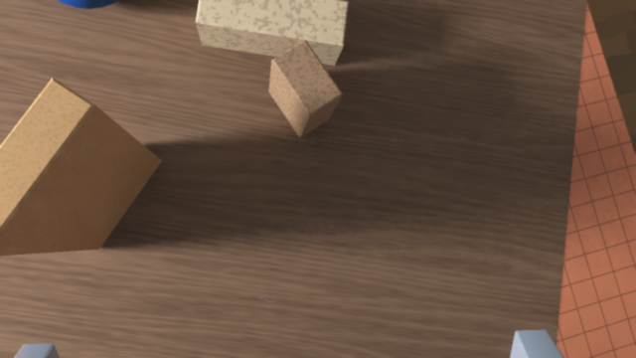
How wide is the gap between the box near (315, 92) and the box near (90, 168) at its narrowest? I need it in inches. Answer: 2.6 in.
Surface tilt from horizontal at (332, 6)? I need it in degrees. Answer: 0 deg.
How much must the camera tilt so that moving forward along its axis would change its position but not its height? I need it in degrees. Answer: 81 deg.
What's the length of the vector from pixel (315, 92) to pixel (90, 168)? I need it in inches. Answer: 3.9 in.
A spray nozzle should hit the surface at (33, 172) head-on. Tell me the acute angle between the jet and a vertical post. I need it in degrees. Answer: 1 deg.
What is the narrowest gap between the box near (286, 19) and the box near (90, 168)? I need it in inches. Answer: 2.5 in.
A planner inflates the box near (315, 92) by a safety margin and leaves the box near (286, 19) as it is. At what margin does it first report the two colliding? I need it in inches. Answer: 0.3 in.
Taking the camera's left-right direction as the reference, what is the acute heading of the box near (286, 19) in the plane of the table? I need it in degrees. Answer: 7 deg.
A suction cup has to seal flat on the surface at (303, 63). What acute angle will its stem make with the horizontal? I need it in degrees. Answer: 90 deg.
